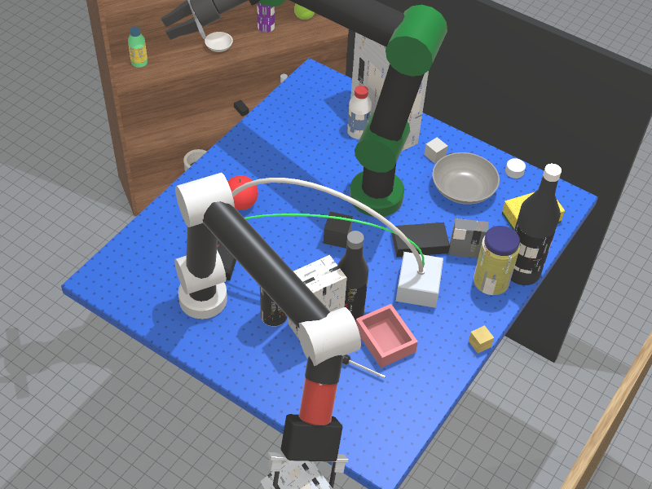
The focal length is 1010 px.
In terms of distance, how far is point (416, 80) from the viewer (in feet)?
6.117

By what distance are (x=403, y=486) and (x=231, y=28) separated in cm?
145.7

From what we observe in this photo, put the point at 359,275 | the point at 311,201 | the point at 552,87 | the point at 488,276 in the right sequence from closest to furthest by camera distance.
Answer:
the point at 359,275 < the point at 488,276 < the point at 311,201 < the point at 552,87

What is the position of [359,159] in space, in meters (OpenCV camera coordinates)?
(0.068, -0.172, 2.037)

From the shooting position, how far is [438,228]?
2.094 meters

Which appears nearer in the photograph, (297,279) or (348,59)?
(297,279)

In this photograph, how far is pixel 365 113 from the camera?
87.91 inches

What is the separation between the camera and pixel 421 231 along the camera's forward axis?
82.16 inches

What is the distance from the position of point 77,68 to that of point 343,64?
1.054 meters

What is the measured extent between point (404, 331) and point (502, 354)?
117.9 centimetres

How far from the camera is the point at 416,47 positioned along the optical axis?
69.90 inches

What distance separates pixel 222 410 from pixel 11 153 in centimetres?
127.2

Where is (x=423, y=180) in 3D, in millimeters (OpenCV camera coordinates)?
(214, -141, 2215)

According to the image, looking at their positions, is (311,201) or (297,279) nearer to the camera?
(297,279)

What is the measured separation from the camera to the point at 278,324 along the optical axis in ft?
6.398

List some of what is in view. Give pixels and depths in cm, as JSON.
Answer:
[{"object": "block", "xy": [481, 339], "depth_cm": 191.5}, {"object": "bottle", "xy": [354, 274], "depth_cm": 185.1}]

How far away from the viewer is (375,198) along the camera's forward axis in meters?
2.130

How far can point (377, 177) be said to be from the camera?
207.9 cm
